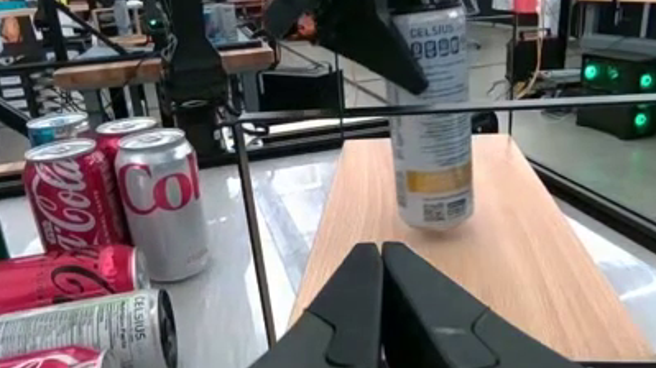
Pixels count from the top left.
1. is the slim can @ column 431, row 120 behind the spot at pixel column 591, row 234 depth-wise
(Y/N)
N
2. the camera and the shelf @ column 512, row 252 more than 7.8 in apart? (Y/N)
Y
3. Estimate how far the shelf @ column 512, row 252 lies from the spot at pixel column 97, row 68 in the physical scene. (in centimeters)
150.8 cm
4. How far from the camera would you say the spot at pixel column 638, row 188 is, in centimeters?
269.5 cm
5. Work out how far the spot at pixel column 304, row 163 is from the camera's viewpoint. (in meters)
0.751 m
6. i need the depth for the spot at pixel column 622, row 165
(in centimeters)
300.3 cm
